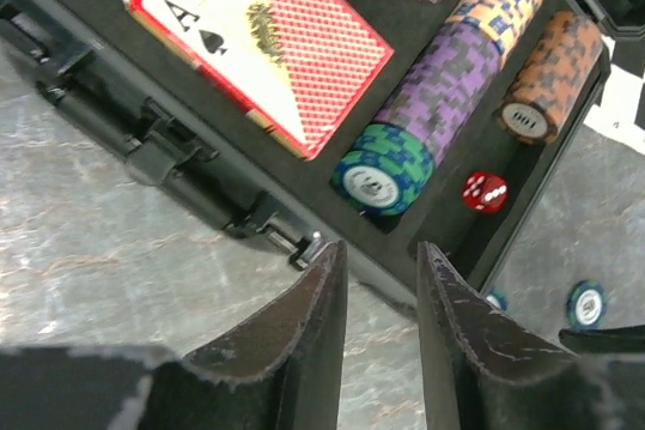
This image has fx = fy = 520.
Measure the gap from the fingertips to the red card deck at pixel (x=261, y=29). around 11.4 centimetres
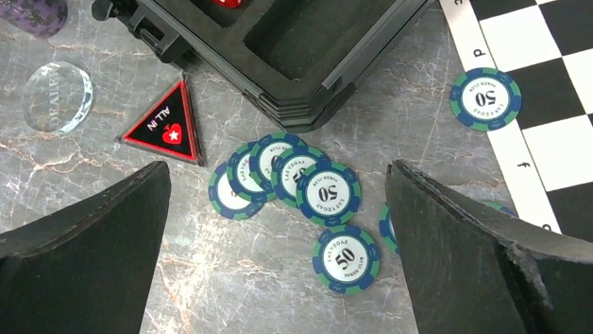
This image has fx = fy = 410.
Measure the gap from the fingertips to the loose teal chips at pixel (x=327, y=191). around 10.9 centimetres
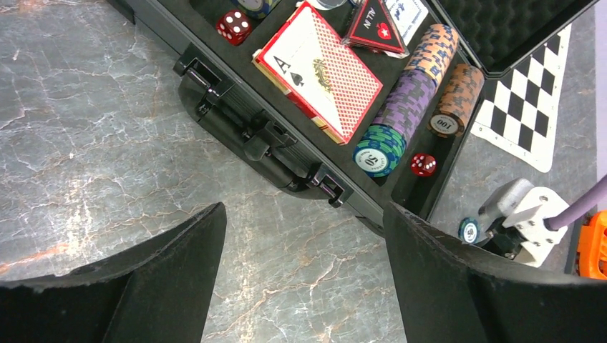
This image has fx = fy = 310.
Measure the gap from the fingertips to the red deck at pixel (x=318, y=71). around 12.1 centimetres
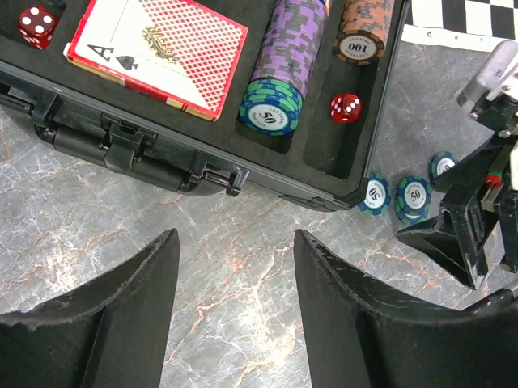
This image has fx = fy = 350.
Measure the gap from the fingertips to the case at pixel (x=159, y=162). around 12.0 centimetres
